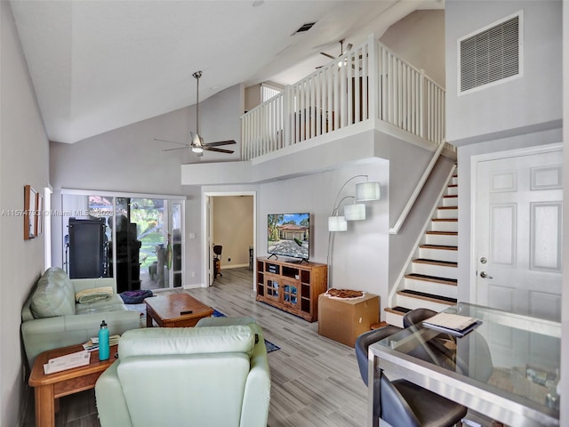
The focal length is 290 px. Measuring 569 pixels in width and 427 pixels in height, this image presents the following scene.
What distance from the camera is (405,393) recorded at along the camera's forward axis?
1659 mm

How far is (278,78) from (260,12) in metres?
4.54

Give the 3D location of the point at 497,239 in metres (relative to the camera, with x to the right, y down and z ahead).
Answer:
(2.11, 0.26, 2.90)

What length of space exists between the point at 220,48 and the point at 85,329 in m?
3.27

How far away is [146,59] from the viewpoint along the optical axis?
287 cm

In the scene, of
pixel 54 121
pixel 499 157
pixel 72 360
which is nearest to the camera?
pixel 72 360

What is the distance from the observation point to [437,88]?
16.1ft

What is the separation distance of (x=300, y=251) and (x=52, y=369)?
3514 mm

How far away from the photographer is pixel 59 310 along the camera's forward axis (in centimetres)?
259

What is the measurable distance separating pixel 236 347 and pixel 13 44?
2.40m

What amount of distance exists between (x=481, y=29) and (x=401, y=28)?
13.1ft

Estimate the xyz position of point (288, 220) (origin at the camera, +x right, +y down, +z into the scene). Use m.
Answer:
(0.07, 0.12, 5.21)

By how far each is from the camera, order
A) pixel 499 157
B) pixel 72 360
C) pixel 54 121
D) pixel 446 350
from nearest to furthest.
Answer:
pixel 446 350
pixel 72 360
pixel 499 157
pixel 54 121

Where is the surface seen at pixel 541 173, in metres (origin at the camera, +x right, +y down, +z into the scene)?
(2.31, -0.36, 2.63)

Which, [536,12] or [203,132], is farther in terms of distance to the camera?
[203,132]

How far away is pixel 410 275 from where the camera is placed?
163 inches

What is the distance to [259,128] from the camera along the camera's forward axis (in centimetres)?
593

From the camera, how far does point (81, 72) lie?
105 inches

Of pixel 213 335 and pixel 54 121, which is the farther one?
pixel 54 121

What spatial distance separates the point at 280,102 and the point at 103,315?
4.27m

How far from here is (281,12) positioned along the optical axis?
323 centimetres

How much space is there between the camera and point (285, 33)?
400 cm

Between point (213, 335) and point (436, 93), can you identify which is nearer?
point (213, 335)
